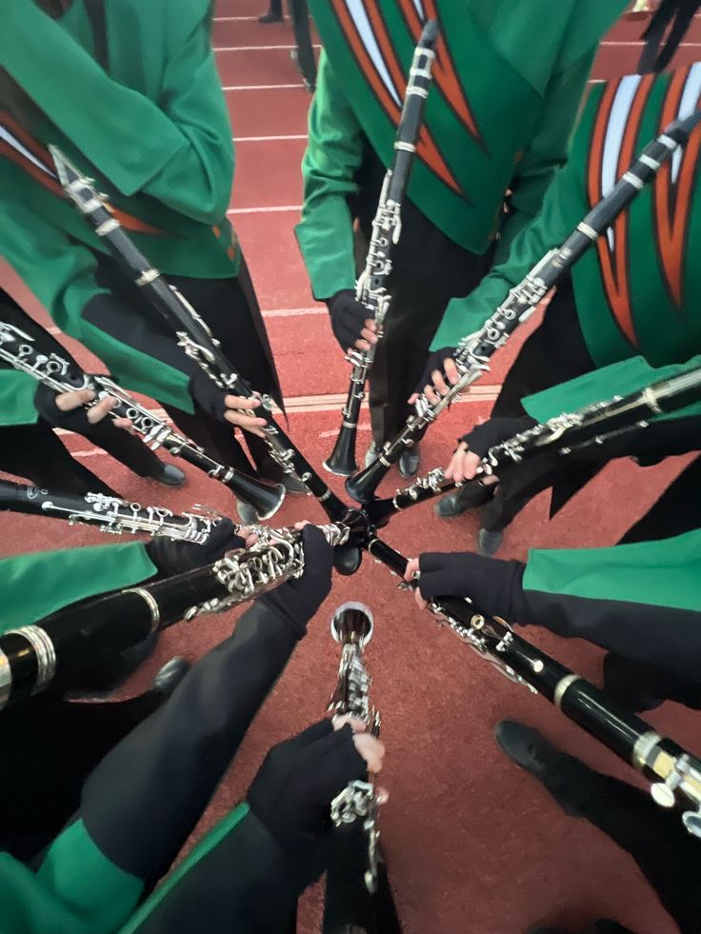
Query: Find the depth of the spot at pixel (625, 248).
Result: 91.5 centimetres
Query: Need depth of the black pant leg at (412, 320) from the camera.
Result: 121.8 centimetres
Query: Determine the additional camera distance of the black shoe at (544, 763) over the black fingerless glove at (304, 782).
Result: 37.1 centimetres
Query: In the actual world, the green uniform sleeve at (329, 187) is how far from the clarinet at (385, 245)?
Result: 19.0 centimetres
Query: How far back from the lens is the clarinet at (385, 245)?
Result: 95.8 centimetres
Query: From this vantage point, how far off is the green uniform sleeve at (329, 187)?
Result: 105.9 centimetres
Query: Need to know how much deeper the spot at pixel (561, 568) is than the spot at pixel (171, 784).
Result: 12.9 centimetres
